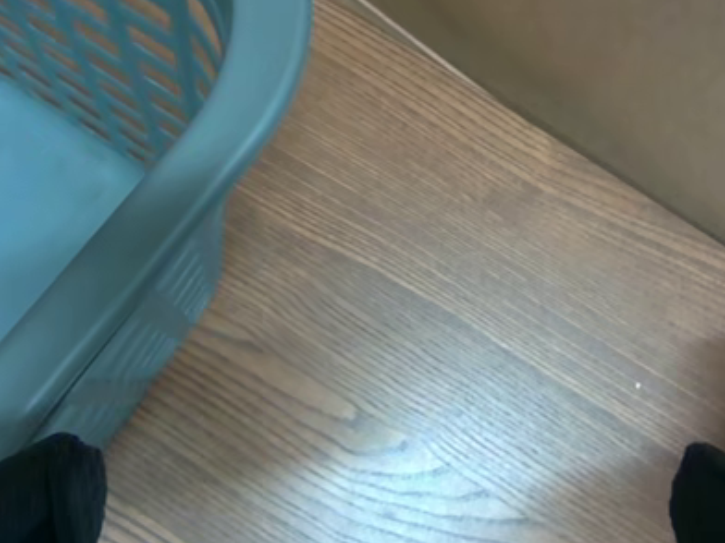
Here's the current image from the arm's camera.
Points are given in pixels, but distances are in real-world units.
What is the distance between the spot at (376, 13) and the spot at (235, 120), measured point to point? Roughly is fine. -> 37 cm.
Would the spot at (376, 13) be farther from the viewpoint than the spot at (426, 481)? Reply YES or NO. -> YES.
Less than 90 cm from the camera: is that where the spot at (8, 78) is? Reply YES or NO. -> YES.
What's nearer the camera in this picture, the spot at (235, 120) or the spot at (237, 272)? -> The spot at (235, 120).
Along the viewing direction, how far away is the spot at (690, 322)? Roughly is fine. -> 44 cm.
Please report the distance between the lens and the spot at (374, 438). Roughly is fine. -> 40 cm.
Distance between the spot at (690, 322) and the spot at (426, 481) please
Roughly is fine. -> 23 cm.
